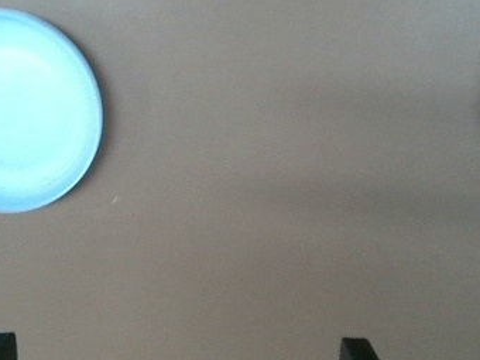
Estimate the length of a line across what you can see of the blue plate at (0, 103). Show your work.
Actual size ~ 20.2 cm
Opposite edges: (0, 9), (0, 212)
Size in pixels = 212 - 9 = 203 px
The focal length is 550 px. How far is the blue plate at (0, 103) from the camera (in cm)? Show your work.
Depth = focal length * actual size / size in pixels = 550 * 20.2 / 203 = 54.7 cm
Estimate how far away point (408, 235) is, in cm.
58.8
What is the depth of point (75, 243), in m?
0.595
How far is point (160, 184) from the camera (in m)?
0.577
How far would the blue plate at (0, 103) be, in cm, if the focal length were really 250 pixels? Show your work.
Depth = focal length * actual size / size in pixels = 250 * 20.2 / 203 = 24.9 cm
